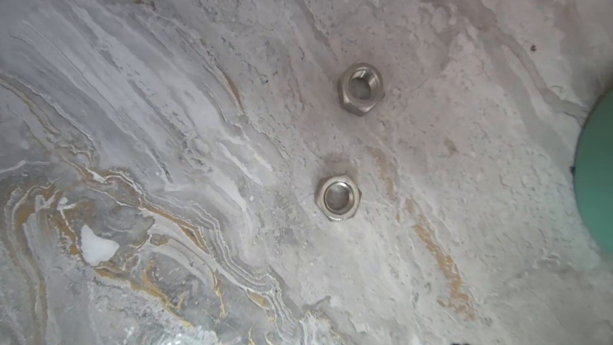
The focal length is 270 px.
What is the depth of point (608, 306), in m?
0.18
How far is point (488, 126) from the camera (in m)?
0.17
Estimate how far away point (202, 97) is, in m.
0.15
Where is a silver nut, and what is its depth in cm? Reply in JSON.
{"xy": [361, 84], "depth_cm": 15.9}
